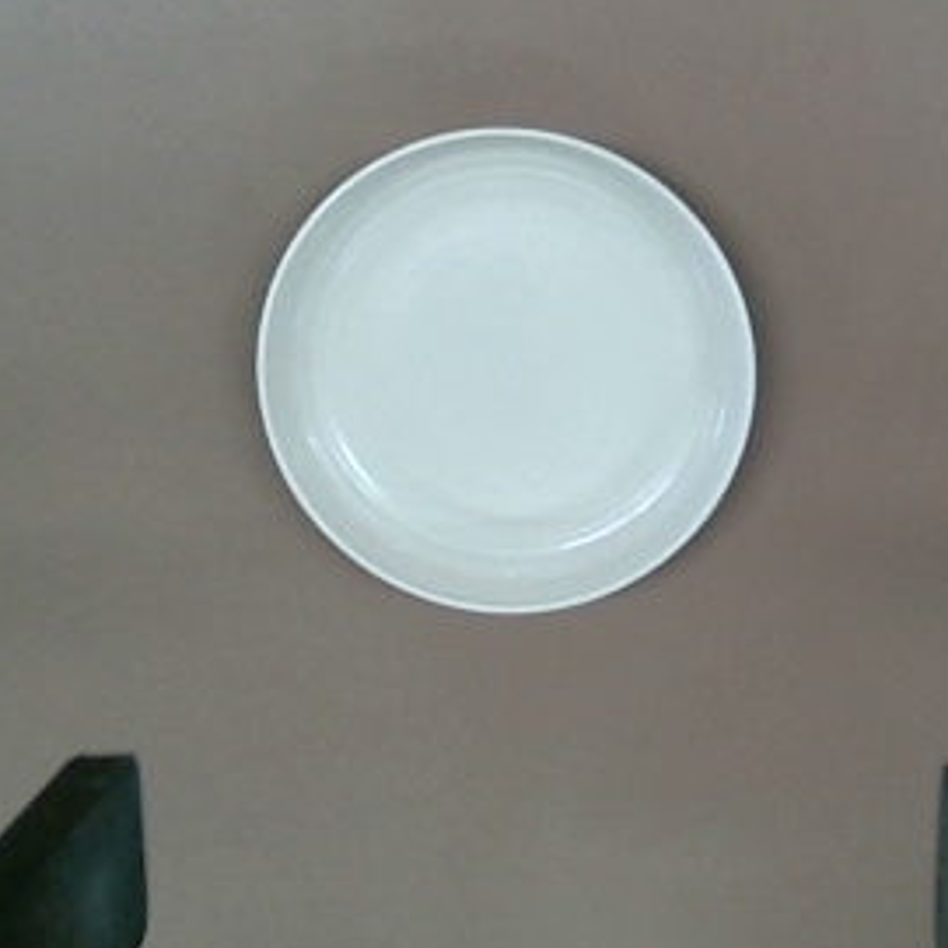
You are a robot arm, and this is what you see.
Query: Does the beige plate fit in 0.1 meters of space side to side?
Result: no
